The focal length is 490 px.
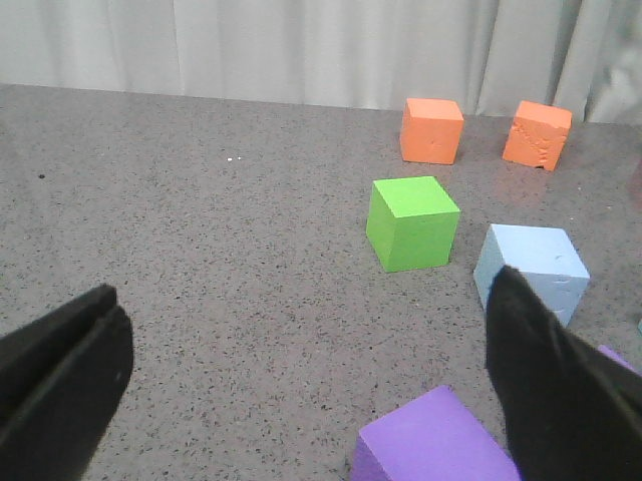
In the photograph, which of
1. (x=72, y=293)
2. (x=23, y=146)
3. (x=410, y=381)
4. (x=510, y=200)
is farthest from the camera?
(x=23, y=146)

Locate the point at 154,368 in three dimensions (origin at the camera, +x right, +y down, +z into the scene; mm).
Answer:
(-117, 105, 348)

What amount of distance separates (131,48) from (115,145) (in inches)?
7.21

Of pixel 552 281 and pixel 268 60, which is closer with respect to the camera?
pixel 552 281

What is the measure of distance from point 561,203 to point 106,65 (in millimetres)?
636

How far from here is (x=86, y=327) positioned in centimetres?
8.1

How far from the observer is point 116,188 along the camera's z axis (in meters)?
0.528

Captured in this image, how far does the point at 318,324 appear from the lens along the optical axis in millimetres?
389

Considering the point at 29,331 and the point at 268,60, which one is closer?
the point at 29,331

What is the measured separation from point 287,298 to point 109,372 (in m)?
0.325

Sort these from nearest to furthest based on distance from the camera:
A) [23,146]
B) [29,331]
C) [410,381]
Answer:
[29,331] → [410,381] → [23,146]

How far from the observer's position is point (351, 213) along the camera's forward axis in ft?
1.687

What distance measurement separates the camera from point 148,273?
42.6 cm

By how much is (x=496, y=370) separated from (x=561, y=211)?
49.9cm

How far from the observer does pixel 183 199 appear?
519mm

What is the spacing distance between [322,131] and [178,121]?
19.5cm

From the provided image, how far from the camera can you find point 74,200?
50.7 centimetres

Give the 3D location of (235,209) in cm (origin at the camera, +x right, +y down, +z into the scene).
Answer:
(-9.0, -0.9, 50.9)

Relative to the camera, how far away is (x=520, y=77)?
0.702 m

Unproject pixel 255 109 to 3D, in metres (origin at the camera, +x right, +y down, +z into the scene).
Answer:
(-0.096, -0.157, 0.713)

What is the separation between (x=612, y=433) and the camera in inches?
2.64

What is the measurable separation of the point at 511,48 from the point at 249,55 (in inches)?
14.27

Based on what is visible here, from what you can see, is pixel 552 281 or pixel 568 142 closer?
pixel 552 281
